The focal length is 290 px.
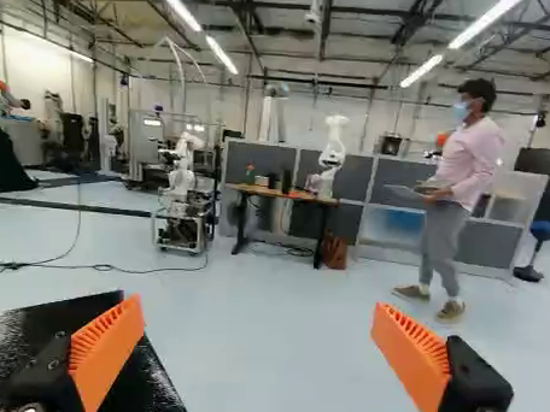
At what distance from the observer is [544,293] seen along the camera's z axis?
298.2cm

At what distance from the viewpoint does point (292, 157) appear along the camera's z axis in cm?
335.9

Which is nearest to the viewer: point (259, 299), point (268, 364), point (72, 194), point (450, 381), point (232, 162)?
point (450, 381)

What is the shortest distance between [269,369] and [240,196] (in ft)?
7.508

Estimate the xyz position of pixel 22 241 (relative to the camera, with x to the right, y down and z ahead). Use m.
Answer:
(-2.398, 0.334, 2.570)

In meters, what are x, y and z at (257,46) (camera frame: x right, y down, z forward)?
(-0.446, -3.786, 7.431)

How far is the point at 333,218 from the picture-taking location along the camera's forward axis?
3.504 meters

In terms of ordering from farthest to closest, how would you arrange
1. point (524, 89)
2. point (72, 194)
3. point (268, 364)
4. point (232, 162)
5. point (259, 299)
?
point (524, 89) → point (72, 194) → point (232, 162) → point (259, 299) → point (268, 364)

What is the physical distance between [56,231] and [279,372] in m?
2.868

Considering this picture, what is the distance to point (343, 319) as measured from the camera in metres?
2.053

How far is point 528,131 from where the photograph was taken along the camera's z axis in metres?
6.905

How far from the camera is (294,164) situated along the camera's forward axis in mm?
3366

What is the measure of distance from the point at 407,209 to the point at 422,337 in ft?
11.601

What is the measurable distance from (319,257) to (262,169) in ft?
3.965

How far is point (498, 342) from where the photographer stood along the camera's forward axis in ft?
6.513

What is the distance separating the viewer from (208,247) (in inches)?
123.33

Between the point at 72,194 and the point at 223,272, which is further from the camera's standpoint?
the point at 72,194

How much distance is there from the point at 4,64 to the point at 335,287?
25.529 ft

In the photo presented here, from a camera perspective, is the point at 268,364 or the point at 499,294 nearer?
the point at 268,364

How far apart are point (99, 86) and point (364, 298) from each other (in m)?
8.062

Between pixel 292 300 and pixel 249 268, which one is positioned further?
pixel 249 268

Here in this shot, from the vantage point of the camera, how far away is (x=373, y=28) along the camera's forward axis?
22.299 ft

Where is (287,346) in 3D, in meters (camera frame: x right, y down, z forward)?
(0.076, 0.860, 1.672)
